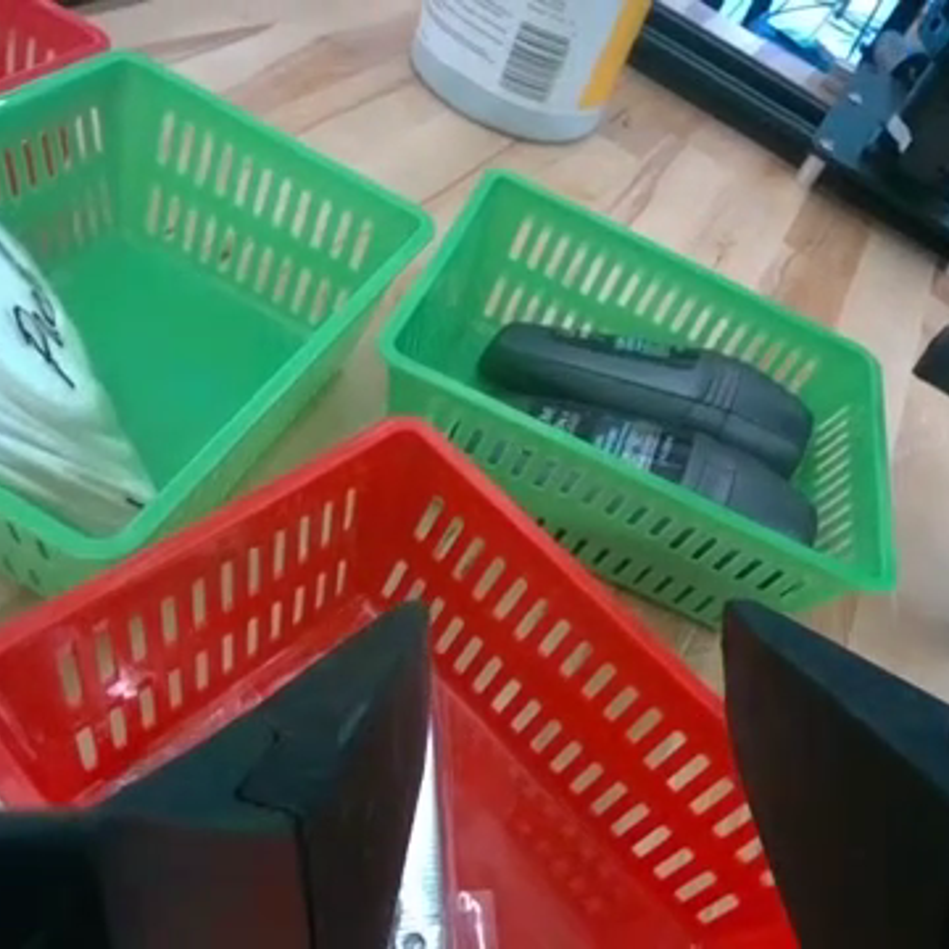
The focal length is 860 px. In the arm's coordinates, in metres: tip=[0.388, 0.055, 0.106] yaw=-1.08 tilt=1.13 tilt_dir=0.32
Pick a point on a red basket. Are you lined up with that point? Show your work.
Red basket: pixel (602, 834)
Going straight down, the gripper lands at: (386, 904)
Offset right in the picture ≈ 0.052 m
Offset up in the picture ≈ 0.021 m
Picture right, in the arm's axes = (cos(yaw), sin(yaw)) = (cos(-1.08), sin(-1.08)) = (0.471, -0.882)
Picture up, in the arm's axes = (-sin(yaw), cos(yaw)) = (0.882, 0.471)
Move = offset right × picture right + offset up × picture up = 0.052 × (0.471, -0.882) + 0.021 × (0.882, 0.471) = (0.043, -0.036) m
Goal = tip + move = (0.388, 0.055) + (0.043, -0.036) = (0.431, 0.019) m
Length of the move = √(0.043² + (-0.036)²) = 0.056 m
Lined up (within 0.02 m)? 0.056 ≥ 0.02, so no
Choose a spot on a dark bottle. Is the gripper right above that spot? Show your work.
Dark bottle: pixel (697, 391)
Going straight down, the gripper lands at: (386, 904)
Offset right in the picture ≈ 0.076 m
Offset up in the picture ≈ 0.150 m
Picture right, in the arm's axes = (cos(yaw), sin(yaw)) = (cos(-1.08), sin(-1.08)) = (0.471, -0.882)
Picture up, in the arm's axes = (-sin(yaw), cos(yaw)) = (0.882, 0.471)
Move = offset right × picture right + offset up × picture up = 0.076 × (0.471, -0.882) + 0.150 × (0.882, 0.471) = (0.168, 0.004) m
Goal = tip + move = (0.388, 0.055) + (0.168, 0.004) = (0.556, 0.059) m
Length of the move = √(0.168² + 0.004²) = 0.168 m
Lined up (within 0.02 m)? 0.168 ≥ 0.02, so no
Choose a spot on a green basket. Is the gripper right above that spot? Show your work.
Green basket: pixel (222, 249)
Going straight down, the gripper lands at: (386, 904)
Offset right in the picture ≈ -0.081 m
Offset up in the picture ≈ 0.191 m
Picture right, in the arm's axes = (cos(yaw), sin(yaw)) = (cos(-1.08), sin(-1.08)) = (0.471, -0.882)
Picture up, in the arm's axes = (-sin(yaw), cos(yaw)) = (0.882, 0.471)
Move = offset right × picture right + offset up × picture up = -0.081 × (0.471, -0.882) + 0.191 × (0.882, 0.471) = (0.130, 0.161) m
Goal = tip + move = (0.388, 0.055) + (0.130, 0.161) = (0.518, 0.216) m
Length of the move = √(0.130² + 0.161²) = 0.207 m
Lined up (within 0.02 m)? 0.207 ≥ 0.02, so no
